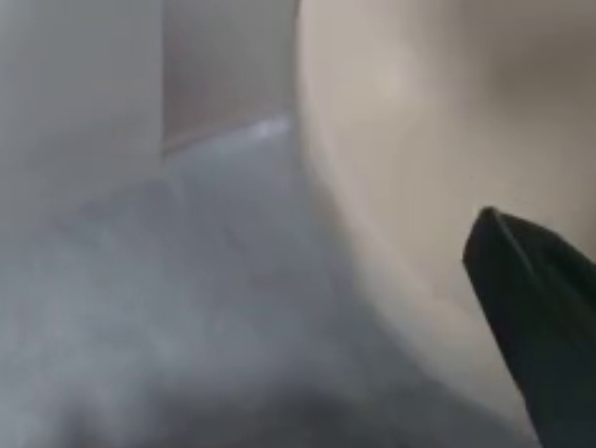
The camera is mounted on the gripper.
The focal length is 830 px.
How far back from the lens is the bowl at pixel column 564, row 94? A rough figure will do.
roughly 27 centimetres
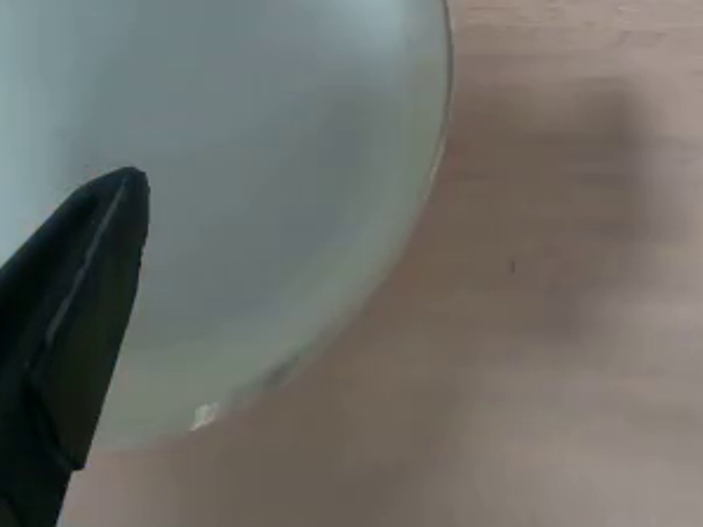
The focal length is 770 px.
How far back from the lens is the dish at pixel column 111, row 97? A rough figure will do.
roughly 19 centimetres
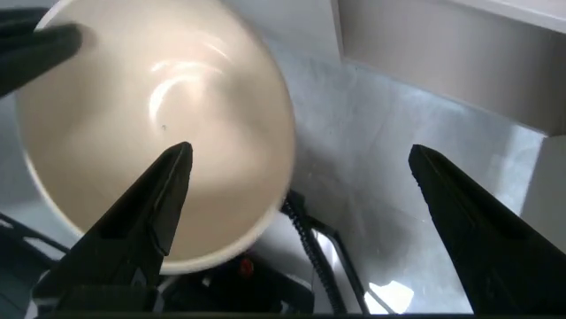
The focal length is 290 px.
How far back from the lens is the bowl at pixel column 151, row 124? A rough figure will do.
roughly 21 centimetres
